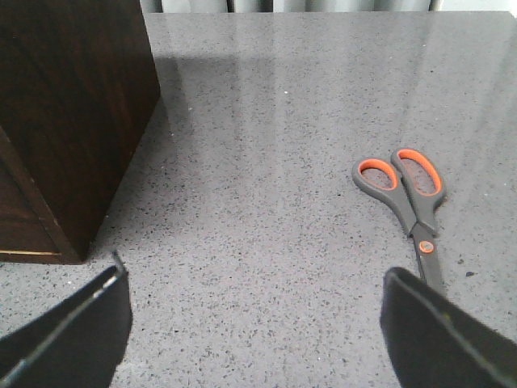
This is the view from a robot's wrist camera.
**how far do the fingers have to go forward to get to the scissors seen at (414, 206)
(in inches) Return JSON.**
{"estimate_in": 8.3}

